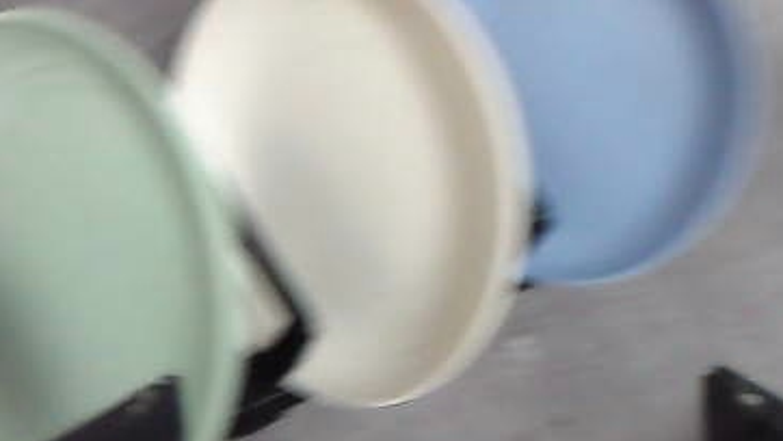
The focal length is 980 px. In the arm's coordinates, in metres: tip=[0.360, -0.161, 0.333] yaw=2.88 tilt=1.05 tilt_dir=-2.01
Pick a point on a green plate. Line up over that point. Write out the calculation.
Green plate: pixel (48, 236)
Spot straight below the gripper: below the image
Gap right in the image ≈ -0.092 m
Gap up in the image ≈ 0.164 m
Image right, in the arm's axes = (cos(yaw), sin(yaw)) = (cos(2.88), sin(2.88)) = (-0.966, 0.259)
Image up, in the arm's axes = (-sin(yaw), cos(yaw)) = (-0.259, -0.966)
Move = gap right · image right + gap up · image up = -0.092 · (-0.966, 0.259) + 0.164 · (-0.259, -0.966) = (0.046, -0.182) m
Goal = tip + move = (0.360, -0.161) + (0.046, -0.182) = (0.406, -0.343) m
Length of the move = √(0.046² + (-0.182)²) = 0.188 m
Already lined up (within 0.02 m)? 0.188 ≥ 0.02, so no
